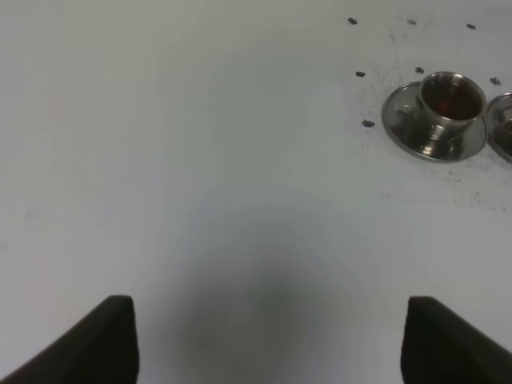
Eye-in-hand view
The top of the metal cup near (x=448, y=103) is 4.0 centimetres above the work surface.
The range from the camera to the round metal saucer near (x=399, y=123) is 42.9 centimetres.
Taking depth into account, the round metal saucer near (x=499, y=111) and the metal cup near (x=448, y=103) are 6.1 centimetres apart.
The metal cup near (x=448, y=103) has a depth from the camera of 42.4 centimetres.
